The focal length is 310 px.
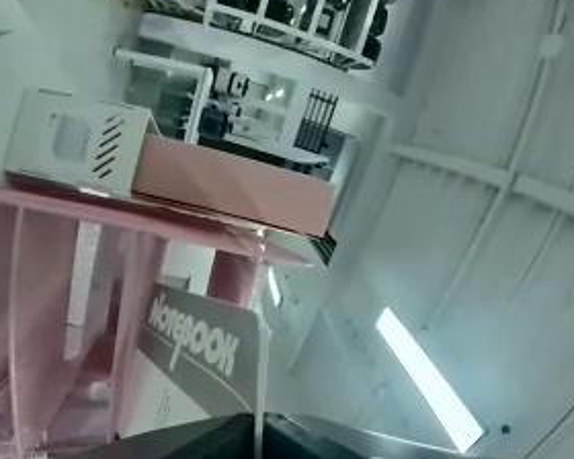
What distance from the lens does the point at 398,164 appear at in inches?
129.83

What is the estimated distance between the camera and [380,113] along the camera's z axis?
313.2 centimetres

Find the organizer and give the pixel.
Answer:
(7,335)

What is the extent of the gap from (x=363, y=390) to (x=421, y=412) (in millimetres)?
554

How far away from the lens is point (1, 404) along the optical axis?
210mm

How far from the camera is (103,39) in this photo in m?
1.755

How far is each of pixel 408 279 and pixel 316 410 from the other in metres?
1.982

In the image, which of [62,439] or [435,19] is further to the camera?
[435,19]

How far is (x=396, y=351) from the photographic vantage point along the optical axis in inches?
79.02

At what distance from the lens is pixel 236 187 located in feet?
0.957

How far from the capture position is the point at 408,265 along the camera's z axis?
2.786 m

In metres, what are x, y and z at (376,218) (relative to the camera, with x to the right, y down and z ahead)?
(1.001, -0.134, 3.455)

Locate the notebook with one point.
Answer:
(206, 349)

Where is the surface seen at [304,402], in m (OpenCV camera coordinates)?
(0.258, 2.213, 3.608)

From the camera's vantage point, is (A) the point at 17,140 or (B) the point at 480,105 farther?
(B) the point at 480,105

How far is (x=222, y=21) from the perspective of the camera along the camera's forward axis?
2.407 m

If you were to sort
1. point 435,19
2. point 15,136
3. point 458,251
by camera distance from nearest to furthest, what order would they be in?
point 15,136, point 458,251, point 435,19

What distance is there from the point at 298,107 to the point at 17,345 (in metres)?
4.492

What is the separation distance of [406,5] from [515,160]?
2.286 meters
